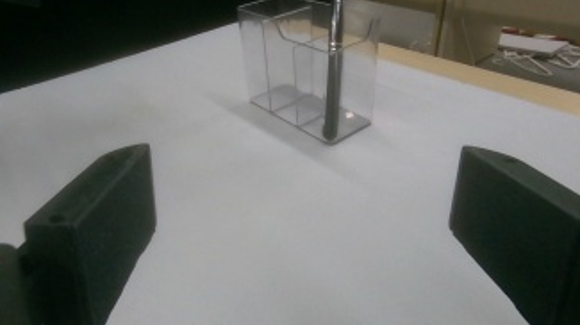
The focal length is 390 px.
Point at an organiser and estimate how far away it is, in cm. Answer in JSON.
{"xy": [309, 68], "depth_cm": 32.0}
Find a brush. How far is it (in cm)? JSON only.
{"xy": [334, 50], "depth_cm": 29.8}
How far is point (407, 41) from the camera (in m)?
1.881
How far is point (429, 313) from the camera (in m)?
0.207
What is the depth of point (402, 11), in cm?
182.1
